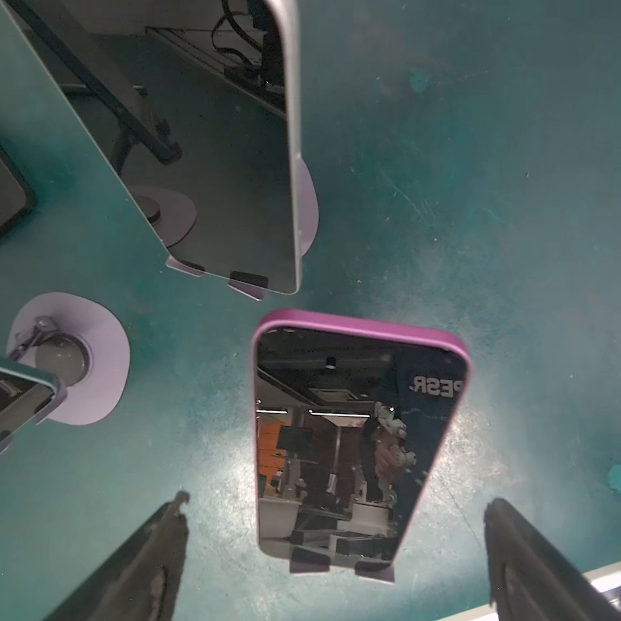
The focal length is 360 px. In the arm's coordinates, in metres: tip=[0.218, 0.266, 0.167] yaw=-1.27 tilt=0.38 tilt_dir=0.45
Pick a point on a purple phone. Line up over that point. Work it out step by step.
Purple phone: pixel (359, 386)
Spot straight below the gripper: (340, 447)
Error right in the picture ≈ 0.008 m
Error up in the picture ≈ 0.026 m
Picture right, in the arm's axes = (cos(yaw), sin(yaw)) = (cos(-1.27), sin(-1.27)) = (0.296, -0.955)
Picture up, in the arm's axes = (-sin(yaw), cos(yaw)) = (0.955, 0.296)
Move = error right · picture right + error up · picture up = 0.008 · (0.296, -0.955) + 0.026 · (0.955, 0.296) = (0.027, 0.000) m
New position = tip + move = (0.218, 0.266) + (0.027, 0.000) = (0.245, 0.266) m
Length of the move = √(0.027² + 0.000²) = 0.027 m
Lined up already (within 0.02 m)? 0.027 ≥ 0.02, so no
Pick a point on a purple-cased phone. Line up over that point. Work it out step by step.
Purple-cased phone: pixel (291, 318)
Spot straight below the gripper: (340, 447)
Error right in the picture ≈ -0.013 m
Error up in the picture ≈ 0.047 m
Picture right, in the arm's axes = (cos(yaw), sin(yaw)) = (cos(-1.27), sin(-1.27)) = (0.296, -0.955)
Picture up, in the arm's axes = (-sin(yaw), cos(yaw)) = (0.955, 0.296)
Move = error right · picture right + error up · picture up = -0.013 · (0.296, -0.955) + 0.047 · (0.955, 0.296) = (0.041, 0.026) m
New position = tip + move = (0.218, 0.266) + (0.041, 0.026) = (0.259, 0.292) m
Length of the move = √(0.041² + 0.026²) = 0.049 m
Lined up already (within 0.02 m)? 0.049 ≥ 0.02, so no
